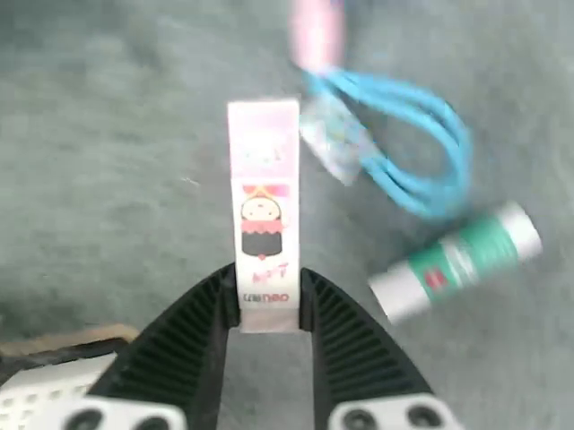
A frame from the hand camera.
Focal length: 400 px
> How far do you reckon the small pink eraser at column 262, row 206 is from the green glue stick at column 457, row 260?
4.8 inches
> How far do you reckon the surface at column 395, row 73 is from the surface at column 229, row 378?
6.9 inches
> Of the two, the green glue stick at column 457, row 260 and the small pink eraser at column 262, row 206, which one is farther back?
the green glue stick
> How far is the surface at column 395, row 73 from where the picture was taken?
7.2 inches
> How far does the surface at column 425, row 216 lie from the point of view of this shot?
8.0 inches
> Which is at a greater distance from the camera, the surface at column 64, row 235 or the surface at column 229, row 378?
the surface at column 229, row 378
> what is distance of the surface at column 116, row 202 to the camera
7.2 inches
> Please verify whether the lens is less than 20 inches from the surface at column 122, row 310.
yes
